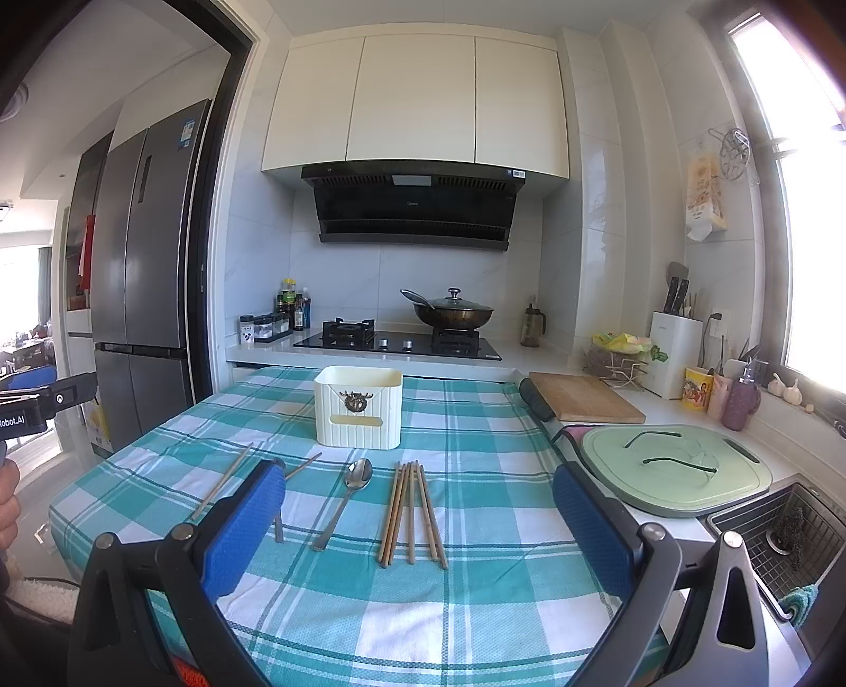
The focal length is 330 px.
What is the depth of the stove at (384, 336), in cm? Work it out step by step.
Actual span ≈ 69.1 cm
Endpoints: (322, 332), (490, 345)
Span in the image = √((490 - 322)² + (345 - 332)²) = 169 px
Depth = focal length · actual span / span in the image = 330 · 69.1 / 169 = 134.9 cm
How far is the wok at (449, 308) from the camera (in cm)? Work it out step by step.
Actual span ≈ 30.3 cm
Endpoints: (414, 306), (493, 311)
Span in the image = √((493 - 414)² + (311 - 306)²) = 79 px
Depth = focal length · actual span / span in the image = 330 · 30.3 / 79 = 126.6 cm
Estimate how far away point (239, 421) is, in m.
0.631
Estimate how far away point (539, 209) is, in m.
1.397
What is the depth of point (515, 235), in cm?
144.1
